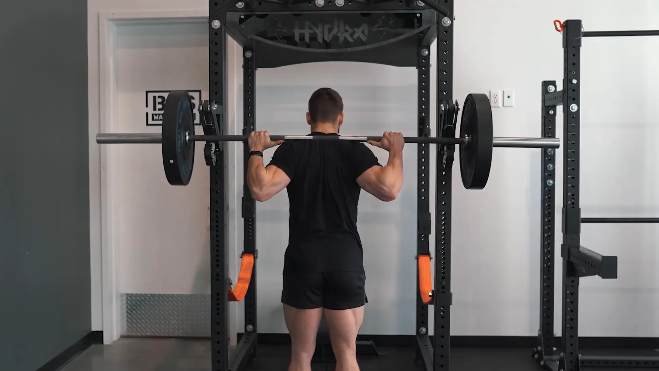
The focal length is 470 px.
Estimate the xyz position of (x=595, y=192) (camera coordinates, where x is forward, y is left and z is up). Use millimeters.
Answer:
(2914, -1646, -46)

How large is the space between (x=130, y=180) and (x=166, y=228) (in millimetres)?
394

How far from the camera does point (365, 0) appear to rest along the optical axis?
1.87m

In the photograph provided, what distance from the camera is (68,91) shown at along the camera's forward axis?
2.78m

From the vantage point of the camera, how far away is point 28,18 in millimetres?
2437

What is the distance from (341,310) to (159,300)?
1835mm

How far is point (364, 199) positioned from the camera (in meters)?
3.00

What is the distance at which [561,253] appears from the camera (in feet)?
7.80

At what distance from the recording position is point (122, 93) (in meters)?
3.08

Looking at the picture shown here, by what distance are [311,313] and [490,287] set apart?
1.63m

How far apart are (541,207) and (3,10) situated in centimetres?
300

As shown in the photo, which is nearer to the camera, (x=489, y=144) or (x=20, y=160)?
(x=489, y=144)

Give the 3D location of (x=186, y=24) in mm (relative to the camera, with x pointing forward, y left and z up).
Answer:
(3030, 924, 1034)

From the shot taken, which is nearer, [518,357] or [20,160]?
[20,160]

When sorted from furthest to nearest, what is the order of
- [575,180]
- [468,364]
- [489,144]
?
[468,364] > [575,180] > [489,144]

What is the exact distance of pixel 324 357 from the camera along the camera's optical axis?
2.73 metres

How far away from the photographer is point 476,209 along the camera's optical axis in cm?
295

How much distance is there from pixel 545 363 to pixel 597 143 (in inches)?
53.3

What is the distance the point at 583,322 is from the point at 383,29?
7.28ft

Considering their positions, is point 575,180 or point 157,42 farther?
point 157,42

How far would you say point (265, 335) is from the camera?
3.02 m

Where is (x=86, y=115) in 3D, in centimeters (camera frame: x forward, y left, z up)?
(297, 154, 44)

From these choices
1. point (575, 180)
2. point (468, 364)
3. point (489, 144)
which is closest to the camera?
point (489, 144)
